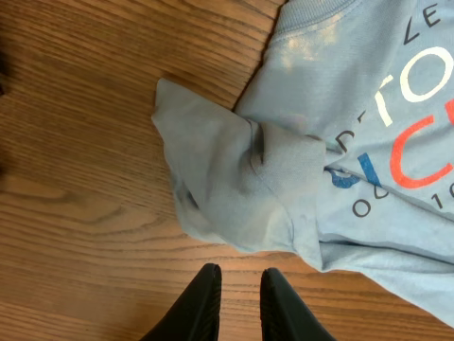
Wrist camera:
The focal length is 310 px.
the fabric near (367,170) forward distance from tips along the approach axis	14 cm.
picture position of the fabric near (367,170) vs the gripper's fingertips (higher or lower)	Higher.
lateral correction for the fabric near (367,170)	Right.
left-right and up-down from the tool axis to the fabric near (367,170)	Right by 10 cm and down by 3 cm.
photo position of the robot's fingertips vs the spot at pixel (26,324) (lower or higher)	Higher.
